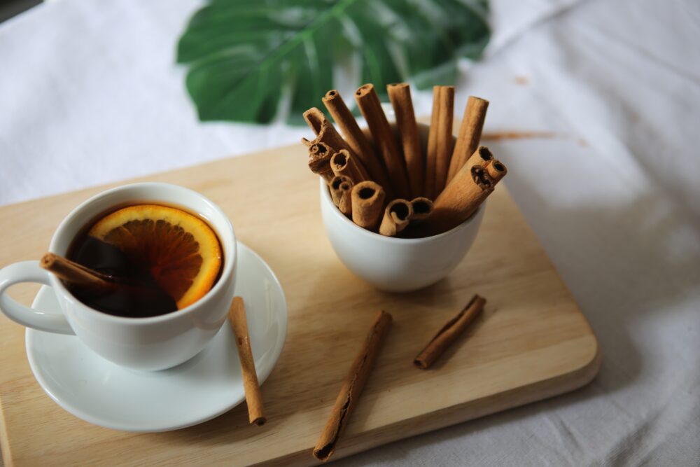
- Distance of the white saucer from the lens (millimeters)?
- It's roughly 525 mm from the lens.
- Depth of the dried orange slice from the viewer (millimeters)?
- It's about 522 mm away.
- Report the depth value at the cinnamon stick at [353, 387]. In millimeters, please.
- It's about 539 mm away.
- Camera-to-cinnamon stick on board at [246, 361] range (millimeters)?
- Maybe 527 mm.
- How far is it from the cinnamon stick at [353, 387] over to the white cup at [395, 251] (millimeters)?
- That's roughly 79 mm.
